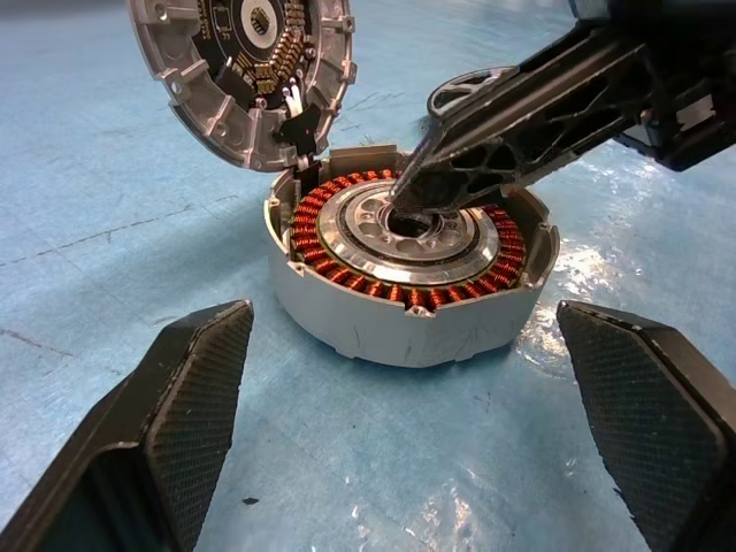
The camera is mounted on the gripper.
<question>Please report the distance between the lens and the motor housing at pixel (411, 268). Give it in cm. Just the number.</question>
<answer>12.7</answer>
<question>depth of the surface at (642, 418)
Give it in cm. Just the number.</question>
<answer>7.2</answer>
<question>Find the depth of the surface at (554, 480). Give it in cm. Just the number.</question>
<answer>11.4</answer>
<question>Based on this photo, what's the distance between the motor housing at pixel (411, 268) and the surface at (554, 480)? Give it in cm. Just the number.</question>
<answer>6.6</answer>
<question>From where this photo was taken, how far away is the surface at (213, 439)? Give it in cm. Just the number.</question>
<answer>8.1</answer>
